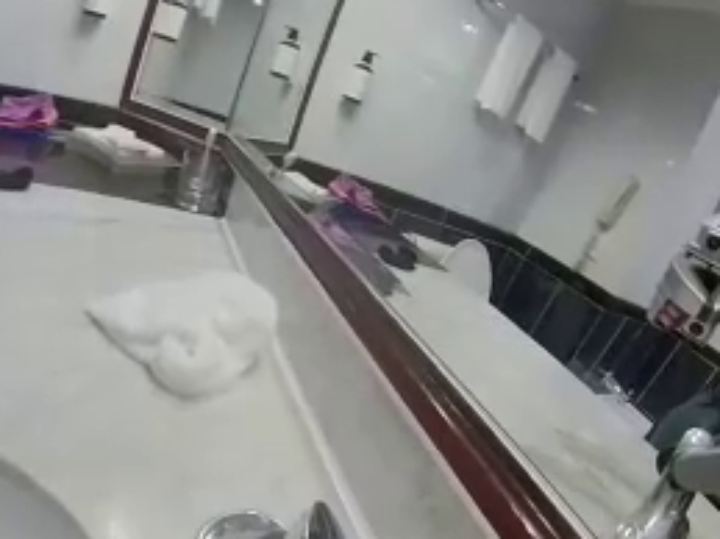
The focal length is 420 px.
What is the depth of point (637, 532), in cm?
21.9
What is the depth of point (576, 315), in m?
1.57
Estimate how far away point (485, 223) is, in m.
1.72
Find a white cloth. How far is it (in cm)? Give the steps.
Location: (198, 334)
Opposite edges: (123, 350), (273, 323)
Apparent size = sqrt((273 - 123)^2 + (350 - 323)^2) = 152 px
Actual size ≈ 13.8 cm
Distance = focal length * actual size / apparent size = 420 * 13.8 / 152 = 38.1 cm
